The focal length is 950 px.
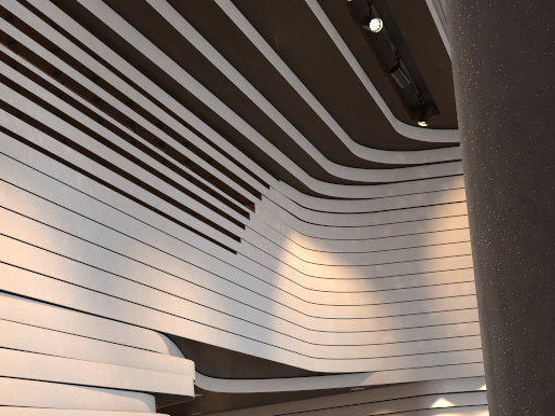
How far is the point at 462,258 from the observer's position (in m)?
13.0

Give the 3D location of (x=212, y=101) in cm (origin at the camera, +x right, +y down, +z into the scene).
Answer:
(-65, -103, 967)

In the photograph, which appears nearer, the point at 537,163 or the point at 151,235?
the point at 537,163

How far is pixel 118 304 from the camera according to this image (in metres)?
7.19

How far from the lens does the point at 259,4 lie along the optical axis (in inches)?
350

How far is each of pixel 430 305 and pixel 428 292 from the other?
6.9 inches

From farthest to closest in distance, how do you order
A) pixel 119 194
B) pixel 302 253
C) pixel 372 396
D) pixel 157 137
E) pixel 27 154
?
pixel 372 396 > pixel 302 253 > pixel 157 137 > pixel 119 194 > pixel 27 154

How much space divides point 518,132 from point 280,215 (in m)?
11.1

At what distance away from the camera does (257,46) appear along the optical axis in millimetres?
9256

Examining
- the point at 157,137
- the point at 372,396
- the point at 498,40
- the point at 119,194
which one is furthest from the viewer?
the point at 372,396

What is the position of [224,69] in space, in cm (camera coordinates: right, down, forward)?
(-51, -129, 934)

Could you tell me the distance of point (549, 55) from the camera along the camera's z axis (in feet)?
2.34

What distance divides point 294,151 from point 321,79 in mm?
1278

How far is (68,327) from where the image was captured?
254 inches

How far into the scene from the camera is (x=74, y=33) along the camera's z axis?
7.45 meters

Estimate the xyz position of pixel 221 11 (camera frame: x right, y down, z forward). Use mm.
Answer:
(-496, -1659, 8521)

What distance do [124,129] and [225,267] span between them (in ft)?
7.29

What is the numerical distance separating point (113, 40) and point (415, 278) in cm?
636

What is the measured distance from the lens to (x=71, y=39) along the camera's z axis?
7.48 meters

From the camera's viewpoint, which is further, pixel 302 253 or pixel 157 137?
pixel 302 253

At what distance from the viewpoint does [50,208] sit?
6.47 m

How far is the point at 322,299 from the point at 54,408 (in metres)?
7.02

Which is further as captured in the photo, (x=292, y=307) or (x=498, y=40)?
(x=292, y=307)
